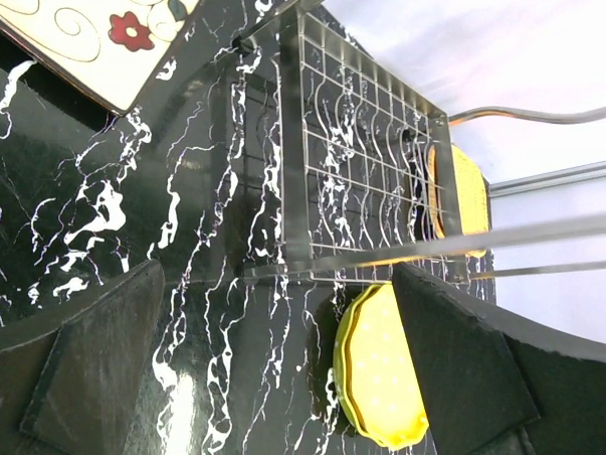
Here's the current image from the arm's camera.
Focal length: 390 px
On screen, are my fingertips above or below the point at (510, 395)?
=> Above.
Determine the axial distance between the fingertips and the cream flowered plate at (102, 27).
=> Approximately 9.5 inches.
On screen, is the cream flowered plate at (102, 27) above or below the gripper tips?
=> Above.
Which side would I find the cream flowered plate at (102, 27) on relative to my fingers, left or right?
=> Left.
